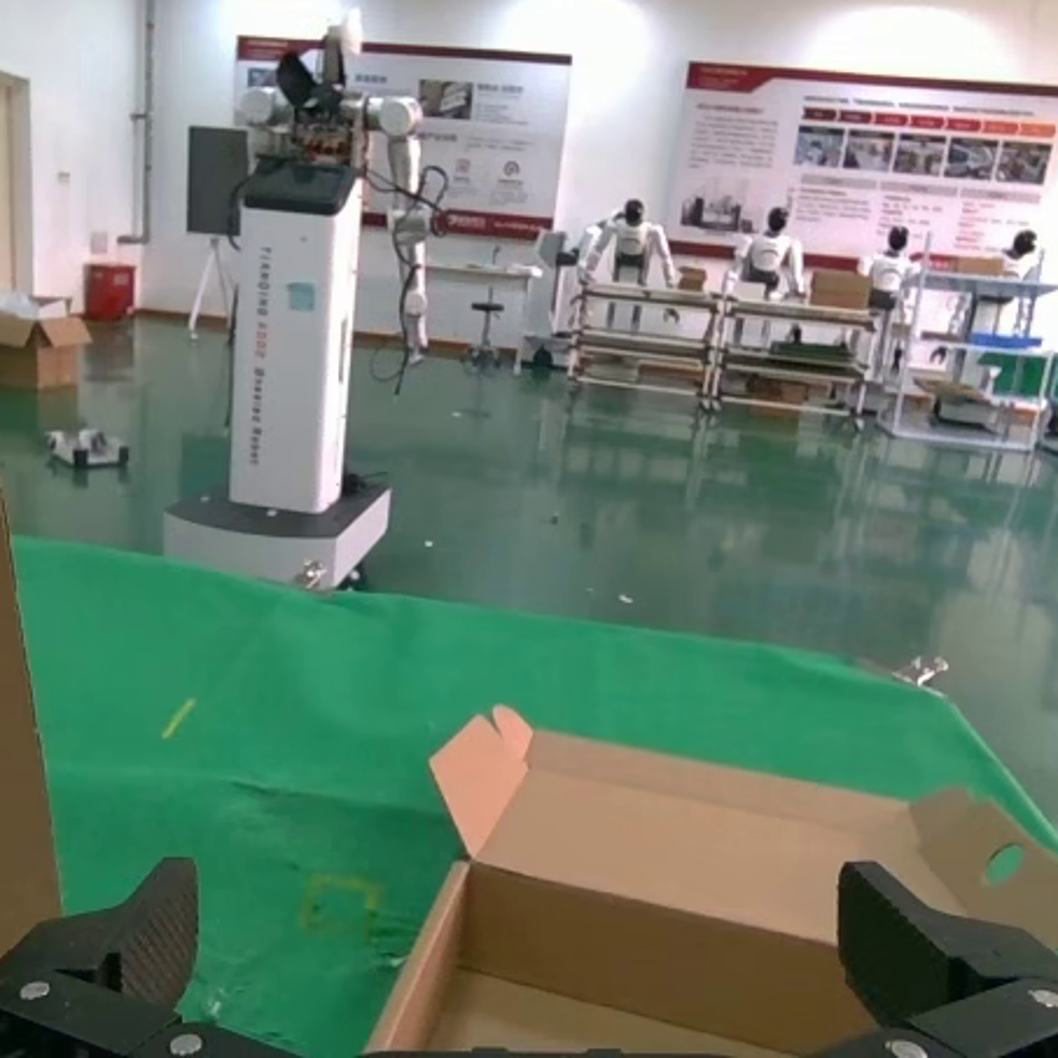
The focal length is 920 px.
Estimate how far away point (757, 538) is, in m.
3.706
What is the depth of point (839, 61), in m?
5.908
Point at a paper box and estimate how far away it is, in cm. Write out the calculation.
Location: (15, 351)
Endpoints: (15, 386), (25, 319)
Size in pixels = sqrt((25 - 15)^2 + (386 - 319)^2) = 68 px
Real size ≈ 35.5 cm
Distance = focal length * real size / size in pixels = 920 * 35.5 / 68 = 480.3 cm
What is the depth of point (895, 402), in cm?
571.7
